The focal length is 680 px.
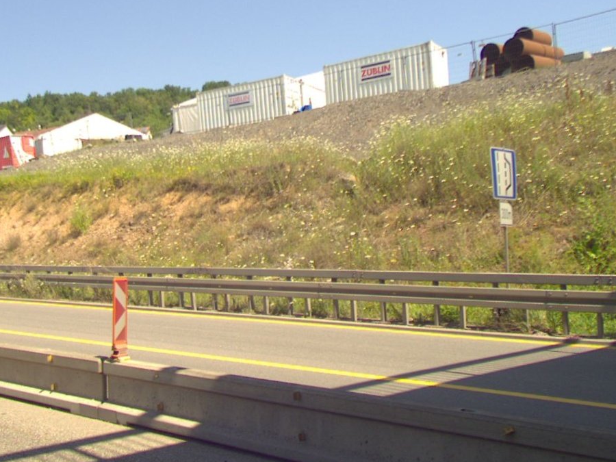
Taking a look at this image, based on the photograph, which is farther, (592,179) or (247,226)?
(247,226)

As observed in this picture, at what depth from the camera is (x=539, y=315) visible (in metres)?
11.8

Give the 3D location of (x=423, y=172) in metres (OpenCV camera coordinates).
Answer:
(2.97, -1.52, 18.93)

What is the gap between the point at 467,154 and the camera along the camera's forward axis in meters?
19.0

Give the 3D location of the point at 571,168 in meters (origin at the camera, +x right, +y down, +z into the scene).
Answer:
(6.05, -1.41, 17.27)

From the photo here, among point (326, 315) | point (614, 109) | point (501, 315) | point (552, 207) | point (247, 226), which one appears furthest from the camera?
point (247, 226)

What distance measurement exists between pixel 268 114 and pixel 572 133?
24.1 m

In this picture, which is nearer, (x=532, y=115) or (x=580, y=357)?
(x=580, y=357)

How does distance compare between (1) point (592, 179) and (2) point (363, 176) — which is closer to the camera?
(1) point (592, 179)

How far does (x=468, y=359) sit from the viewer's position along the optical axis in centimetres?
889

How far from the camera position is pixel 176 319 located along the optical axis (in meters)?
13.2

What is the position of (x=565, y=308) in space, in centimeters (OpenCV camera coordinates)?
(376, 113, 1098)

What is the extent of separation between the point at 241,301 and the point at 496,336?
6.16 meters

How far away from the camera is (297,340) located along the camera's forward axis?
10.5m

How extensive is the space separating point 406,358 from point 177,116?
40.4m

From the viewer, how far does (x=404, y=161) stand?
64.9 feet

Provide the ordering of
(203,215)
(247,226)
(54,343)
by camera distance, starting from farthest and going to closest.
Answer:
(203,215), (247,226), (54,343)

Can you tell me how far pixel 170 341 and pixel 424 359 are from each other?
382 cm

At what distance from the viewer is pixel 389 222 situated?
60.1 ft

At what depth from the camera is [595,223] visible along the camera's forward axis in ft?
50.0

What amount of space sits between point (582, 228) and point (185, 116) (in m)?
34.8

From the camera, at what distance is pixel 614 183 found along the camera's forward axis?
16590mm

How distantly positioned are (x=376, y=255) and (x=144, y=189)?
12498 mm
